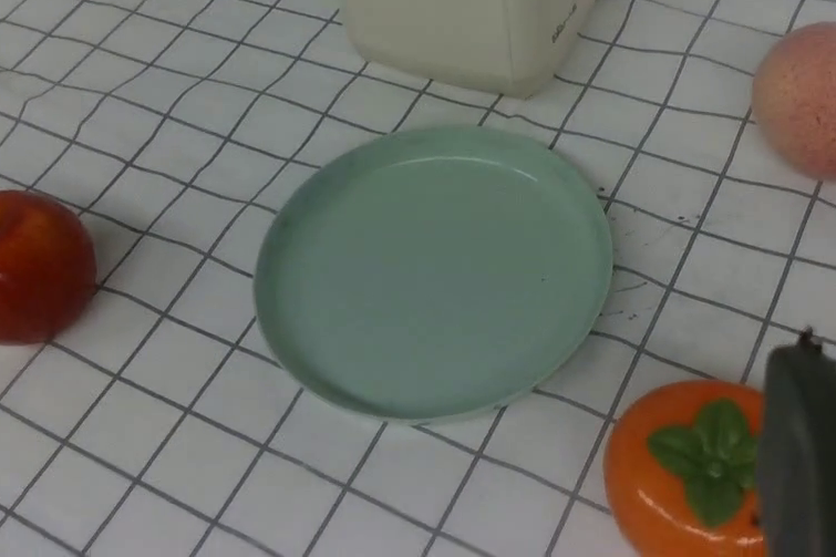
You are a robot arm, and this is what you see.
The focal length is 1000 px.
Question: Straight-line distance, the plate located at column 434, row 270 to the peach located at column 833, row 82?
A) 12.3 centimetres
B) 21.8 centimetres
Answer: B

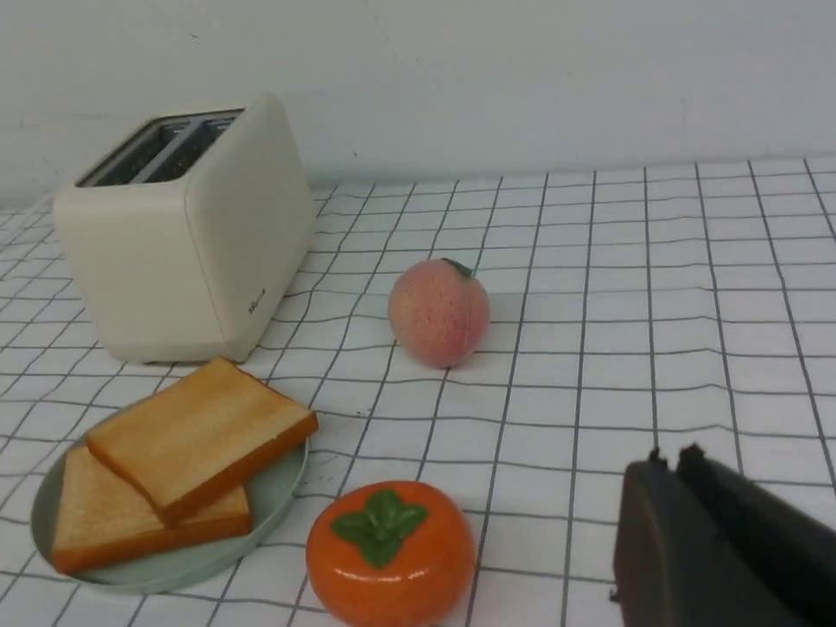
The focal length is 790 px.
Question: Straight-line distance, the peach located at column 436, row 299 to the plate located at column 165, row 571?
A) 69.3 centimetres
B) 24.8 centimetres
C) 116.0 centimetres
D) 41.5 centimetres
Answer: B

